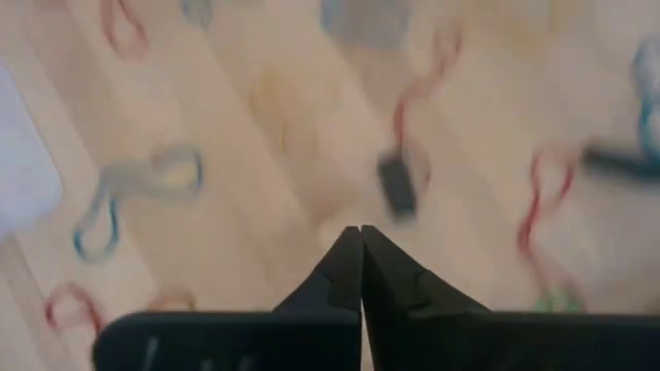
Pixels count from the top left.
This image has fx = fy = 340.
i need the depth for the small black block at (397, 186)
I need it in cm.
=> 26.8 cm
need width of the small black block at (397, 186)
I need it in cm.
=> 2.4 cm
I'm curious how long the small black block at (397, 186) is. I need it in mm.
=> 52 mm
